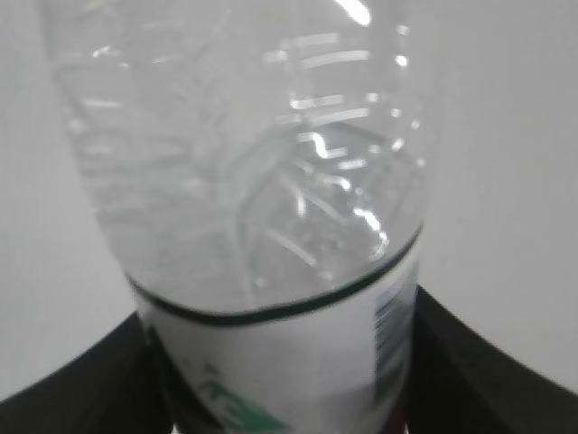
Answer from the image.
Query: Next, the distance between point x=16, y=364 and point x=65, y=284. Use cm. Just the number.
Result: 6.3
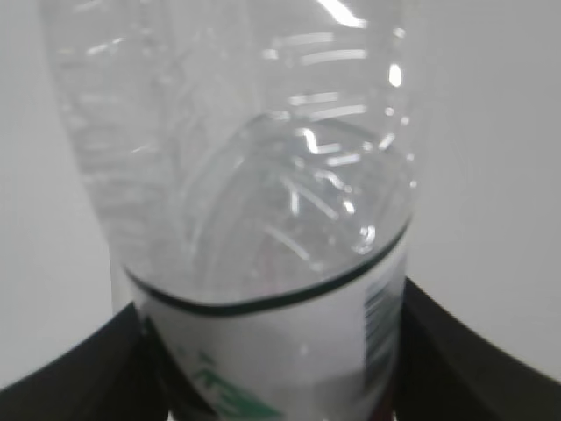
Query: Next, the distance between point x=461, y=96 and point x=530, y=21. Use cm. Just the number.
Result: 7.3
